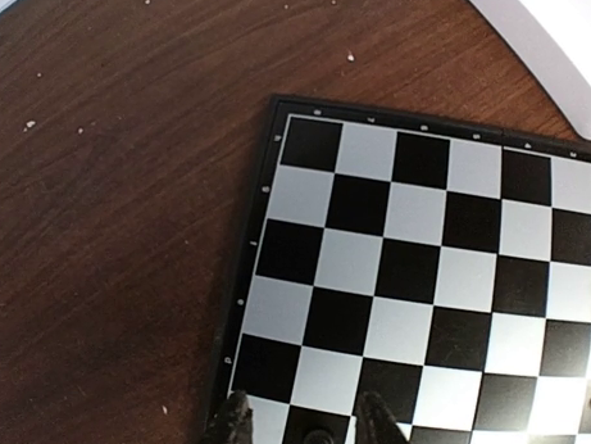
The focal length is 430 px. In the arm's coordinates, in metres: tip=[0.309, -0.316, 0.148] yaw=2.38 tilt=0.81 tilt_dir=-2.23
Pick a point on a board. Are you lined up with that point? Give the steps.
Board: at (430, 262)
Where the gripper would land if it went straight down: (328, 380)
Error right in the image ≈ 0.054 m
Error up in the image ≈ 0.060 m
Image right, in the arm's axes = (cos(yaw), sin(yaw)) = (cos(2.38), sin(2.38)) = (-0.724, 0.690)
Image up, in the arm's axes = (-sin(yaw), cos(yaw)) = (-0.690, -0.724)
Move = error right × image right + error up × image up = 0.054 × (-0.724, 0.690) + 0.060 × (-0.690, -0.724) = (-0.080, -0.006) m
Goal = tip + move = (0.309, -0.316) + (-0.080, -0.006) = (0.229, -0.322) m
Length of the move = √((-0.080)² + (-0.006)²) = 0.080 m
Lined up (within 0.02 m)? 0.080 ≥ 0.02, so no
